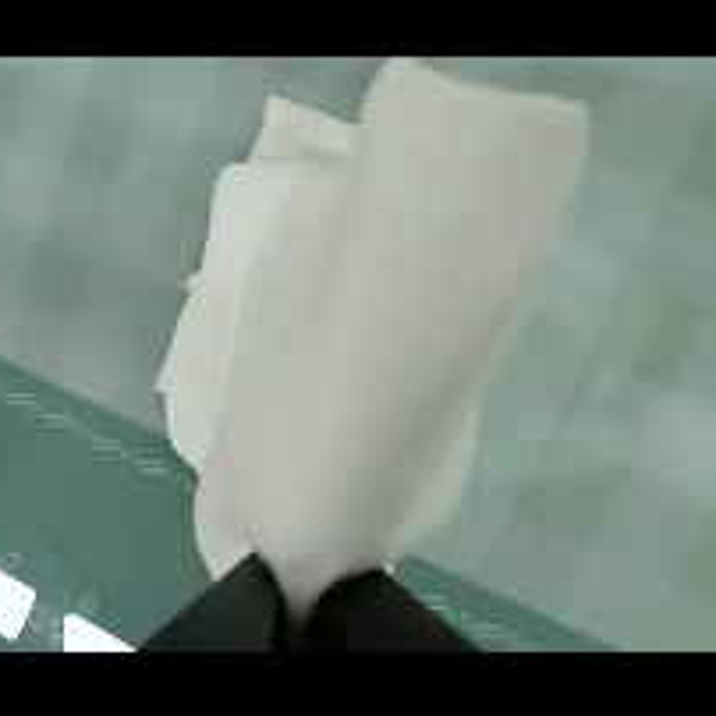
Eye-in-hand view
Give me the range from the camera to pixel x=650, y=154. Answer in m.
0.365 metres

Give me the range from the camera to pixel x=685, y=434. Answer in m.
0.370 metres

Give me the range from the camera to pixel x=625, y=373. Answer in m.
0.377 metres

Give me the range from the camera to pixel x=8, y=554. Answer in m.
0.510 metres

